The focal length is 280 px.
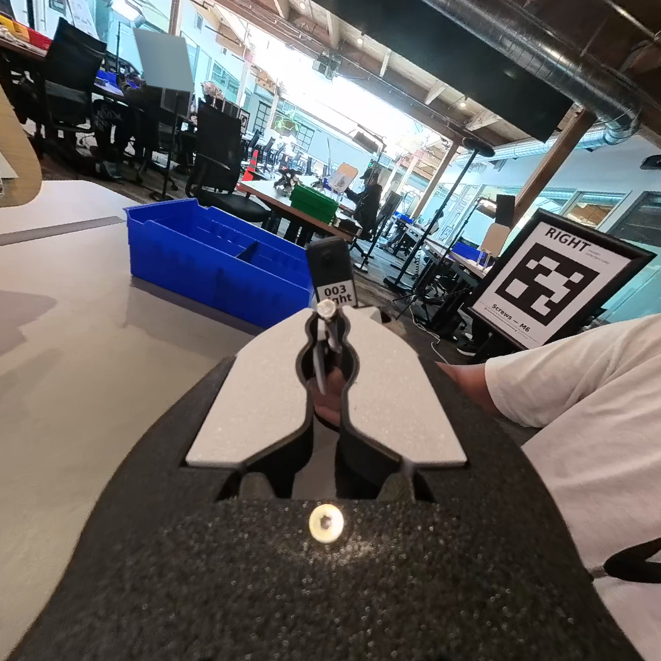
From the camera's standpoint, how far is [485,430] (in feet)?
0.228

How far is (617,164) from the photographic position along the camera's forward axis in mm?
3735

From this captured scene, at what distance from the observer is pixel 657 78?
285.3 cm

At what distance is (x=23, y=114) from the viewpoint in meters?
2.074

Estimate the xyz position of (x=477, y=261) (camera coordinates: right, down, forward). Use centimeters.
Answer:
(141.4, -66.6, 266.4)

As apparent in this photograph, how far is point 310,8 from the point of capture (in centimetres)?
460.3

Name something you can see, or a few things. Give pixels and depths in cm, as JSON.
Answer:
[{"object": "grey table", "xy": [71, 357], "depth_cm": 28.5}, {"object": "white sleeve", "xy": [572, 375], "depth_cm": 38.8}, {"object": "blue divided bin", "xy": [214, 257], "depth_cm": 40.6}, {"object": "silver bolt", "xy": [326, 310], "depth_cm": 13.1}]

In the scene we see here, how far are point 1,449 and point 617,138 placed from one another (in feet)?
17.086

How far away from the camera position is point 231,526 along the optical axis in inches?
1.91

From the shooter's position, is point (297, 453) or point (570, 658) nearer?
point (570, 658)

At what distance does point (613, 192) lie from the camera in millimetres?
3727

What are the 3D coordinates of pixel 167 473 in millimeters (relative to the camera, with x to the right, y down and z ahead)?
(-35, 31, 60)

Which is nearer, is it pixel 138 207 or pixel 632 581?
pixel 632 581

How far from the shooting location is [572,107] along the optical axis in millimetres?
3565

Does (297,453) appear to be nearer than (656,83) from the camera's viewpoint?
Yes

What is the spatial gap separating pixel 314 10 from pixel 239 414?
6951 millimetres

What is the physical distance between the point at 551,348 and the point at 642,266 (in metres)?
0.363
